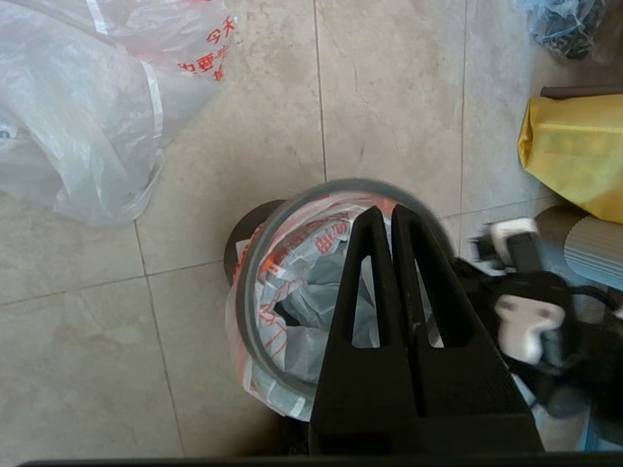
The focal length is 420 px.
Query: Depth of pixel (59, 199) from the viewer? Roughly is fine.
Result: About 0.48 m.
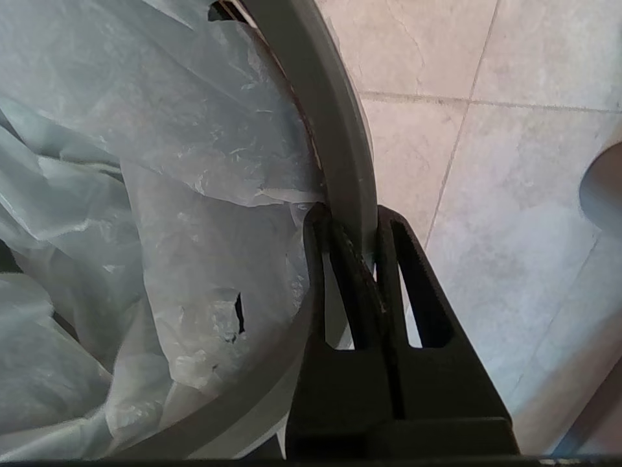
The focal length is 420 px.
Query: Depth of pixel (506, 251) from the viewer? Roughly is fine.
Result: About 0.57 m.
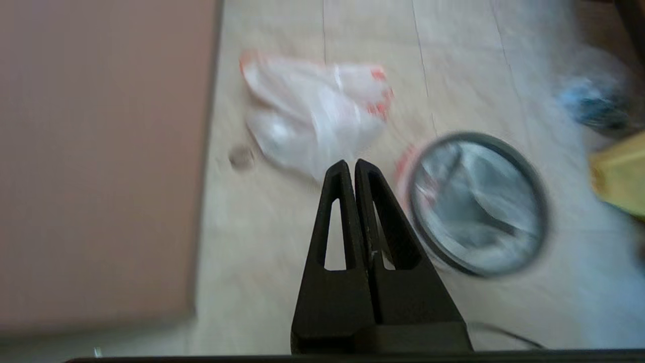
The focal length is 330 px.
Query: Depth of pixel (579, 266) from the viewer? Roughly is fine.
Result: About 0.85 m.
